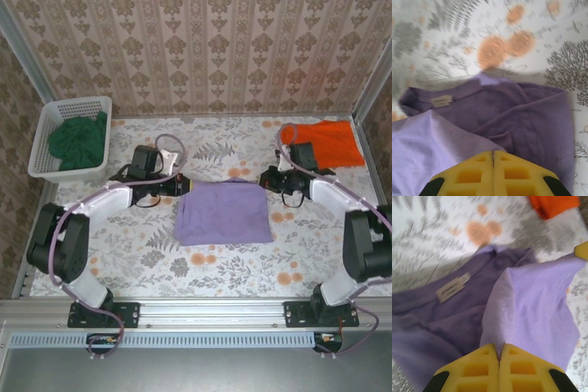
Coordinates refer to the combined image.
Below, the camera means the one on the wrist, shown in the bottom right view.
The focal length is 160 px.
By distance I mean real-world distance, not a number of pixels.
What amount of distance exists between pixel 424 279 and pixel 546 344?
0.701 ft

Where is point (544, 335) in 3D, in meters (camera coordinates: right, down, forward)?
(0.093, 0.071, 0.267)

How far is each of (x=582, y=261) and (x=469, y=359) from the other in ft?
0.745

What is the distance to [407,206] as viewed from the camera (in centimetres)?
21.0

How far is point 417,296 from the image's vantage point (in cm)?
18.8

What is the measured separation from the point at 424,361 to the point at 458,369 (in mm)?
124

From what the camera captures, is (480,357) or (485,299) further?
(485,299)

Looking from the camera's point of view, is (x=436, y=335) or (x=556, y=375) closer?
(x=556, y=375)

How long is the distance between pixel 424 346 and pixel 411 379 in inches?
1.30

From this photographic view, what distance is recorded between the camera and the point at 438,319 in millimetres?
195

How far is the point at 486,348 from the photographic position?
8.4 cm

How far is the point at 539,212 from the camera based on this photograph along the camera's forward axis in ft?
1.257

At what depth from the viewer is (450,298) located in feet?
0.684

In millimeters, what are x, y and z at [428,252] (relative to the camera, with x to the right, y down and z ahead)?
(-80, -54, 210)

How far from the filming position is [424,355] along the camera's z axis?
170 millimetres

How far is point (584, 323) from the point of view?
1.254 feet

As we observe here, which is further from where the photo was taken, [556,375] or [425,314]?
[425,314]
